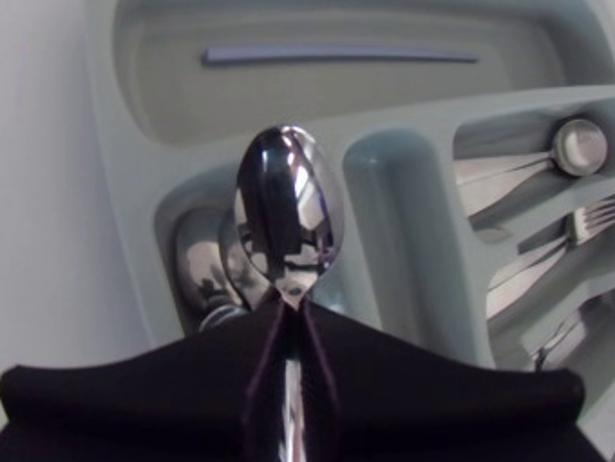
Weighing the drawer tray at (118,115) against the fork at (603,220) for camera distance, the nearer is the drawer tray.
Measured from the camera, the closer of the surface at (42,218) and the surface at (568,357) is the surface at (42,218).
Between the surface at (129,116) and the surface at (572,298), the one that lies farther from the camera is the surface at (572,298).
Behind the surface at (69,314), at a greater camera distance, sits the surface at (581,270), by 4 in.
